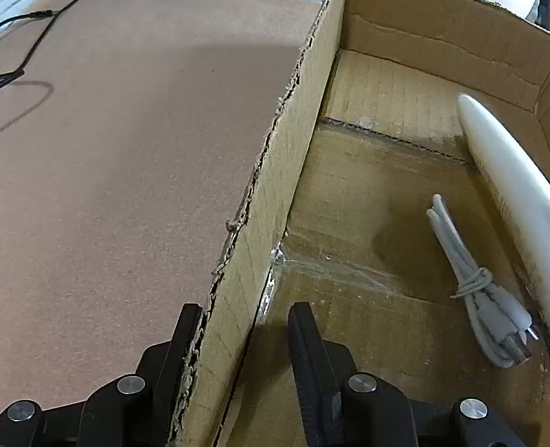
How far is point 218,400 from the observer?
0.318 ft

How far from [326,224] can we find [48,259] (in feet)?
0.40

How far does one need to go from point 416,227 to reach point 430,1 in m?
0.15

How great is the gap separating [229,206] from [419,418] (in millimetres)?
117

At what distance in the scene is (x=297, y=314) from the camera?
11.2 centimetres

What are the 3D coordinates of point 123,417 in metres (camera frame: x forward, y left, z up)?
(0.064, 0.031, -0.040)

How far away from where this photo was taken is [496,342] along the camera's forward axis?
0.12m

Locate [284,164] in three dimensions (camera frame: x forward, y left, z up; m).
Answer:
(0.123, -0.003, 0.020)

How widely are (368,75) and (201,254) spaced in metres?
0.15

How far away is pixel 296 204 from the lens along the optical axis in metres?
0.16

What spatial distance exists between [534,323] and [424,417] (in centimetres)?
10.1

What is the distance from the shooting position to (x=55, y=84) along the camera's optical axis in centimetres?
20.4

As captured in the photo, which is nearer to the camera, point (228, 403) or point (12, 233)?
point (228, 403)

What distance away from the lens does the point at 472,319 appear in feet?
0.42

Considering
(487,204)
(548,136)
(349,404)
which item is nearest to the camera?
(349,404)

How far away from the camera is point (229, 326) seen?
0.09 meters

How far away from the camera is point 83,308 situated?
132 mm

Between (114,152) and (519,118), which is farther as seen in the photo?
(519,118)

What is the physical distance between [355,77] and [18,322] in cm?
21.8

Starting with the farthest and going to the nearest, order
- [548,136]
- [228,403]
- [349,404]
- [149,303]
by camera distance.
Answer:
[548,136] > [149,303] > [228,403] > [349,404]

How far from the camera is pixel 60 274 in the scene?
0.454 feet

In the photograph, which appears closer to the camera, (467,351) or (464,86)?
(467,351)

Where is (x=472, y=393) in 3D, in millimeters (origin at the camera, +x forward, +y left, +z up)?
(116, -76, -65)
